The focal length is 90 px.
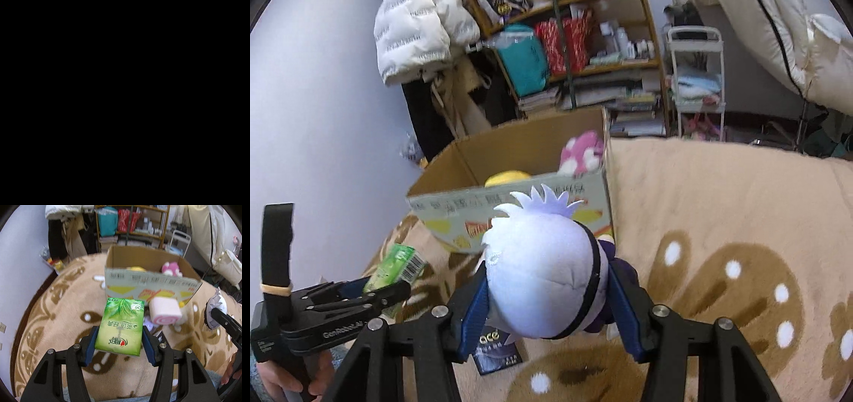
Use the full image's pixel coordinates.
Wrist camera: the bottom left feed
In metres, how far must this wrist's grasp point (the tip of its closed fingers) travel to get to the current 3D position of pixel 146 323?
0.12

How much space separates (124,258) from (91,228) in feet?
3.04

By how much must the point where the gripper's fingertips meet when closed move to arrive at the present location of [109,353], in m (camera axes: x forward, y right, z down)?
(0.059, -0.022, 0.079)

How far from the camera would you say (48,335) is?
0.20 meters

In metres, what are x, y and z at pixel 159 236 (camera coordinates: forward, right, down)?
(0.727, 0.417, -0.710)

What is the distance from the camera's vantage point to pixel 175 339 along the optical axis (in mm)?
206

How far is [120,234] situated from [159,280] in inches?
36.48

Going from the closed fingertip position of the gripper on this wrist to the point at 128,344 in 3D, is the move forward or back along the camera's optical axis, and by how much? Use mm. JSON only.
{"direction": "back", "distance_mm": 37}

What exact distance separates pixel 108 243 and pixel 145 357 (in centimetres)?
102.0

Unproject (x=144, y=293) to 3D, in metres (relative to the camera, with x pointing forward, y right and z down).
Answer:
(0.202, 0.054, -0.024)

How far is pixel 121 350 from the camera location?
0.296 feet

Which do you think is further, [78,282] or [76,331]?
[78,282]

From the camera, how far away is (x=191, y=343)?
0.630 feet

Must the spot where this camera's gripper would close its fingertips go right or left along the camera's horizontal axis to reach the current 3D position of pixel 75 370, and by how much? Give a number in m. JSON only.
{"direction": "left", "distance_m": 0.031}

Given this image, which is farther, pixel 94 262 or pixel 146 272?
pixel 94 262

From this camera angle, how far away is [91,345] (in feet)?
0.28

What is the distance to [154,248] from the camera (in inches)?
34.51

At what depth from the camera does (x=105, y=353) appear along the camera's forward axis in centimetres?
19.0

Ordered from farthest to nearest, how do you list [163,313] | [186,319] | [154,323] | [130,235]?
[130,235]
[186,319]
[154,323]
[163,313]

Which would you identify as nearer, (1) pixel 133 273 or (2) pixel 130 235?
(1) pixel 133 273

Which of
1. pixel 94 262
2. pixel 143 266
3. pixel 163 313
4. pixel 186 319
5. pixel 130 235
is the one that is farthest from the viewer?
pixel 130 235

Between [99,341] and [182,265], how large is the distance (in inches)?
12.76

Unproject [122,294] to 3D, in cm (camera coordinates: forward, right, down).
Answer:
(20.9, 0.7, -2.0)

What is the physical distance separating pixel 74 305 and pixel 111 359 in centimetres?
17.8

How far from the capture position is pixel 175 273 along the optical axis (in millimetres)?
254

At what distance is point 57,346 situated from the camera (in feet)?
0.60

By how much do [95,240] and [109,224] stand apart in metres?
0.28
